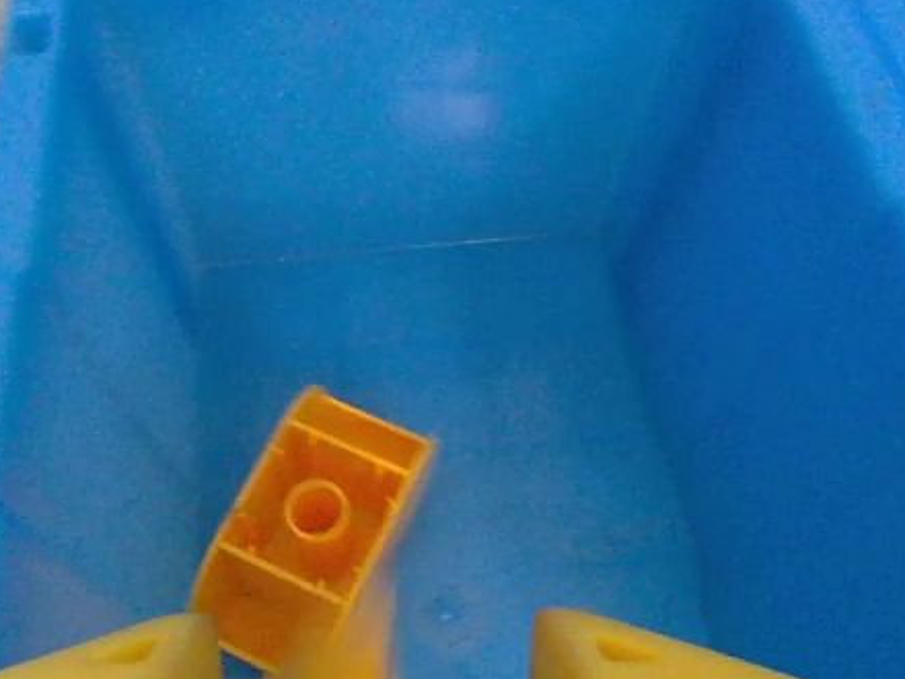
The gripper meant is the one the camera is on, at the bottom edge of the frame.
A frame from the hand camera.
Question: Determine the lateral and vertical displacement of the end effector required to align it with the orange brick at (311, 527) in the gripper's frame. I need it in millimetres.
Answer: left: 12 / down: 34

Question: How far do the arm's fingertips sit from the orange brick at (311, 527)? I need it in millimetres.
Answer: 77

